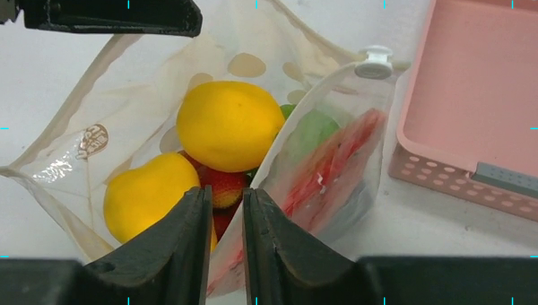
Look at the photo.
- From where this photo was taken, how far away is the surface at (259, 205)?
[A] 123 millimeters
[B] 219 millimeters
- [A]
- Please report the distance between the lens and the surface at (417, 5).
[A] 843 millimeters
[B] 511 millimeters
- [B]
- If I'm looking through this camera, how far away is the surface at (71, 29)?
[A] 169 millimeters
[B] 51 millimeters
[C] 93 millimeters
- [A]
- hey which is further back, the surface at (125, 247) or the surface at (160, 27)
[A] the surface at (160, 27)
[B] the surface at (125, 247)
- [A]
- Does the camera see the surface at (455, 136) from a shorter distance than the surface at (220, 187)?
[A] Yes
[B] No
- [B]
